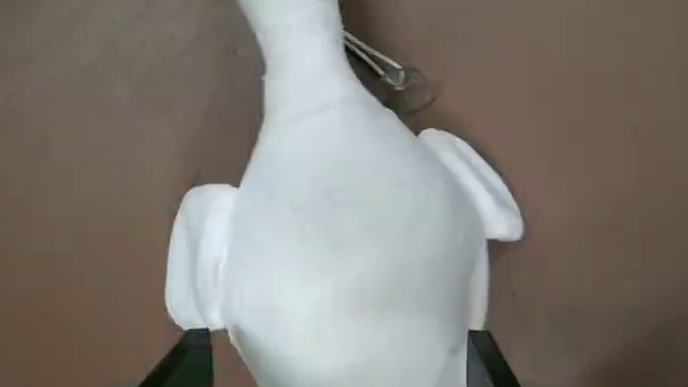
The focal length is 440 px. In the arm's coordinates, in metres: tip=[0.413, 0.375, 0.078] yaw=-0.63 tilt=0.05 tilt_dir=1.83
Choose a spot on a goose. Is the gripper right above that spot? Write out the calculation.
Goose: at (332, 269)
Going straight down, the gripper lands at: (342, 334)
Error right in the image ≈ -0.003 m
Error up in the image ≈ 0.024 m
Image right, in the arm's axes = (cos(yaw), sin(yaw)) = (cos(-0.63), sin(-0.63)) = (0.808, -0.589)
Image up, in the arm's axes = (-sin(yaw), cos(yaw)) = (0.589, 0.808)
Move = error right · image right + error up · image up = -0.003 · (0.808, -0.589) + 0.024 · (0.589, 0.808) = (0.012, 0.021) m
New position = tip + move = (0.413, 0.375) + (0.012, 0.021) = (0.425, 0.396) m
Length of the move = √(0.012² + 0.021²) = 0.024 m
Lined up (within 0.02 m)? 0.024 ≥ 0.02, so no
